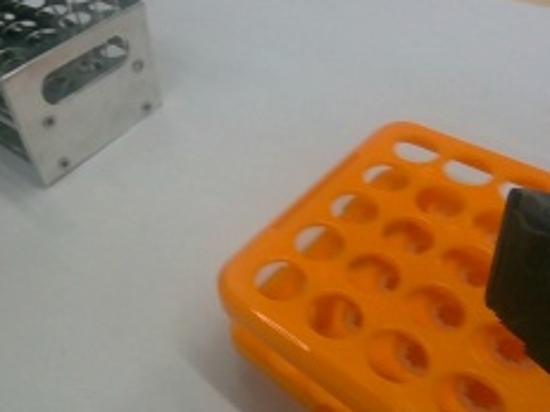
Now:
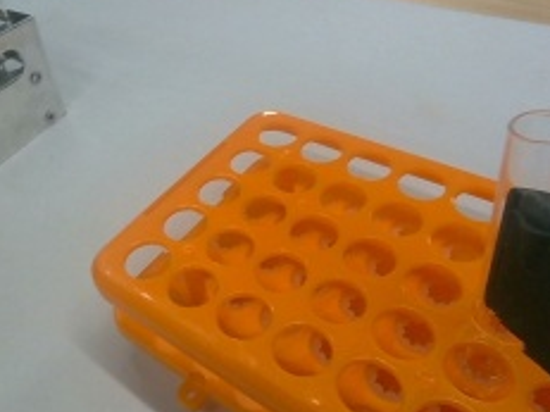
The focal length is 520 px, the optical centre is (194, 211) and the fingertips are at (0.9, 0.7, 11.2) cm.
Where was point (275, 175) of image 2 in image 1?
[415, 193]
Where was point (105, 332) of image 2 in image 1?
[216, 345]
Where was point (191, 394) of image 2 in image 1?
out of view
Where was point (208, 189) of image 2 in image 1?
[340, 204]
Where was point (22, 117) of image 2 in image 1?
[121, 106]
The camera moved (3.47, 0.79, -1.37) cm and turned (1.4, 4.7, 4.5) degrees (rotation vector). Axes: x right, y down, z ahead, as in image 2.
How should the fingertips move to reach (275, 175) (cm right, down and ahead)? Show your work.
Match in image 1: (415, 193)
Lens distortion: small
Corrected for the turn = (415, 193) rotated by (-1.4, -4.7, -4.5) degrees = (365, 191)
Disparity in x = 365 − 275 = 90 px
Pixels from centre = 365 − 194 = 171 px
Depth = (focal length × move right − pixels from centre × move ahead) ÷ disparity = (520 × 3.47 − 171 × (-1.37)) ÷ 90 = (1804.4 − (-234.27)) ÷ 90 = 2038.67 ÷ 90 = 22.7 cm
Right of the camera = (x − centre x) × depth ÷ focal length = (275 − 194) × 22.7 ÷ 520 = 3.5 cm
Down from the camera = (y − centre y) × depth ÷ focal length = (175 − 211) × 22.7 ÷ 520 = -1.6 cm
Offset = (right, down, depth) − fingertips = (3.5, -1.6, 22.7) − (0.9, 0.7, 11.2) = (2.6, -2.3, 11.5) cm
Between the fingers? no
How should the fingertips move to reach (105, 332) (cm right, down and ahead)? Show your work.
Match in image 1: (216, 345)
Lens distortion: small
Corrected for the turn = (216, 345) rotated by (-1.4, -4.7, -4.5) degrees = (184, 358)
Disparity in x = 184 − 105 = 79 px
Pixels from centre = 184 − 194 = -10 px
Depth = (focal length × move right − pixels from centre × move ahead) ÷ disparity = (520 × 3.47 − (-10) × (-1.37)) ÷ 79 = (1804.4 − 13.7) ÷ 79 = 1790.7 ÷ 79 = 22.7 cm
Right of the camera = (x − centre x) × depth ÷ focal length = (105 − 194) × 22.7 ÷ 520 = -3.9 cm
Down from the camera = (y − centre y) × depth ÷ focal length = (332 − 211) × 22.7 ÷ 520 = 5.3 cm
Offset = (right, down, depth) − fingertips = (-3.9, 5.3, 22.7) − (0.9, 0.7, 11.2) = (-4.8, 4.6, 11.5) cm
Between the fingers? no
